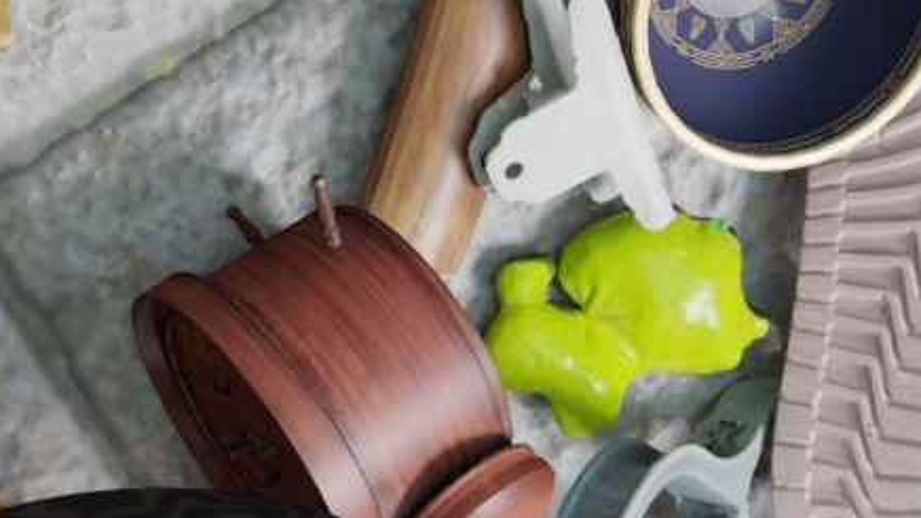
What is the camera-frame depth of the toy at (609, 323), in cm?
68.5
